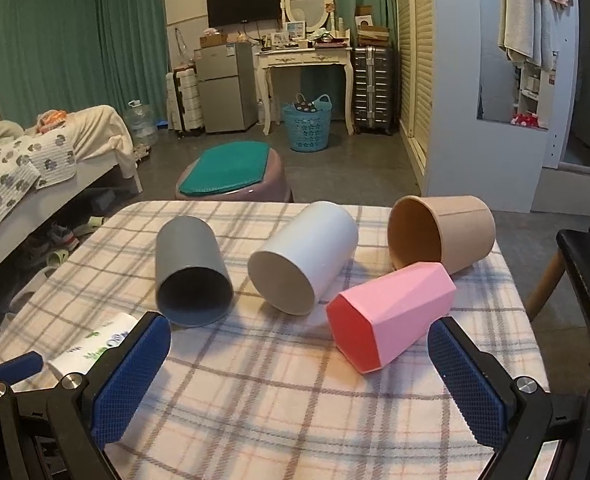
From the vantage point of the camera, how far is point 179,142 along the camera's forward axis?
8.678 ft

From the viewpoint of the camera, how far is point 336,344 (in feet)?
0.815

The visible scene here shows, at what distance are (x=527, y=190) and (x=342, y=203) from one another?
0.967 m

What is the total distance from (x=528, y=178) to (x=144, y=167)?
2.552 m

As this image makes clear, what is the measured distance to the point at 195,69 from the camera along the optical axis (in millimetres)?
2407

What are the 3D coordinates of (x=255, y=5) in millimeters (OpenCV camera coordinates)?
(-367, -2099, 2195)

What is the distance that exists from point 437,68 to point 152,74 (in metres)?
3.046

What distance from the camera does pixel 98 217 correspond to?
4.772 ft

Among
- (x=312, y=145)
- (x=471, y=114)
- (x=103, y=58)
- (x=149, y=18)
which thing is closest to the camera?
(x=471, y=114)

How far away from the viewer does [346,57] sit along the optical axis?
2.026 m

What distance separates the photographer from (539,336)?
2.432 feet

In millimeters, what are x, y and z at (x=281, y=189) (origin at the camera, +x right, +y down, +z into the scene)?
(-31, -115, 703)

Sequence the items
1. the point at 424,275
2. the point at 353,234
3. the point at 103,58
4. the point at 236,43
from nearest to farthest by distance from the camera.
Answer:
1. the point at 424,275
2. the point at 353,234
3. the point at 236,43
4. the point at 103,58

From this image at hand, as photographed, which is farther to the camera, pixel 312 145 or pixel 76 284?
pixel 312 145

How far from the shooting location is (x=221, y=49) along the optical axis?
2.217 m

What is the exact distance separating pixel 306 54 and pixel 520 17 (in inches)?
65.59

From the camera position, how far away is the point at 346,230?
0.967 ft

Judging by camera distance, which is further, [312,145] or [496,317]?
[312,145]

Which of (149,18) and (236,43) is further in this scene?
(149,18)

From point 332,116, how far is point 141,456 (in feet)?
8.980

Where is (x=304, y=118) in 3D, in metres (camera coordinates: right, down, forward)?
(0.060, -0.788, 1.907)

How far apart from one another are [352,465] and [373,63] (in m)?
2.421

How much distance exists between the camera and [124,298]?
314 millimetres
